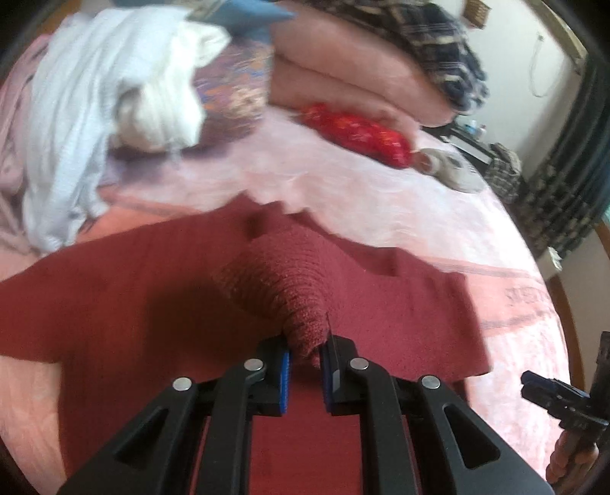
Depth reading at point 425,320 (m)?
approx. 0.256 m
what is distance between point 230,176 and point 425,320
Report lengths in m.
approx. 0.359 m
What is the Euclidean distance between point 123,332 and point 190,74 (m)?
approx. 0.343 m
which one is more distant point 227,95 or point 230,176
point 230,176
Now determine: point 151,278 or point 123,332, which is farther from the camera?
point 151,278
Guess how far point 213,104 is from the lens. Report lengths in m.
approx. 0.276 m
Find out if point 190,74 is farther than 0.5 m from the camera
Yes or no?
no
